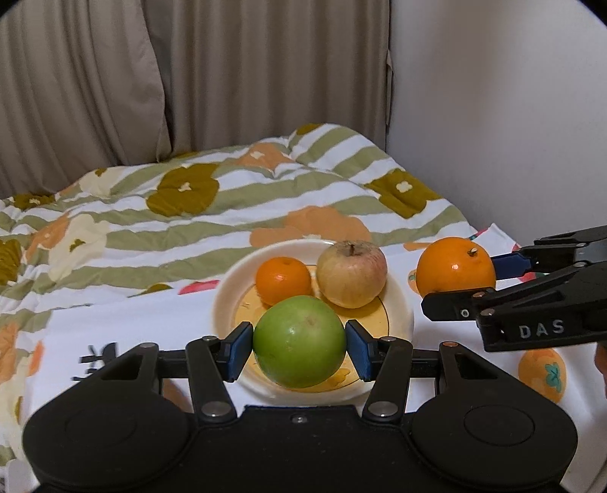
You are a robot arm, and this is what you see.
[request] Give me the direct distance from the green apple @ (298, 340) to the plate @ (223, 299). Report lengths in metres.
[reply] They're about 0.175 m apart.
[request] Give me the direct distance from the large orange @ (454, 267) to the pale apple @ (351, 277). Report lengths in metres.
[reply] They're about 0.112 m apart.
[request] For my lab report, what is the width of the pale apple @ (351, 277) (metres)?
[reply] That'd be about 0.071 m.
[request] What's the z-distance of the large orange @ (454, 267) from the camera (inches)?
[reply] Roughly 6.3 in from the viewpoint.
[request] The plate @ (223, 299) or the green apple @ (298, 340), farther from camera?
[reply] It's the plate.
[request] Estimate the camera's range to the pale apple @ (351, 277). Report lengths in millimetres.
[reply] Roughly 260 mm.
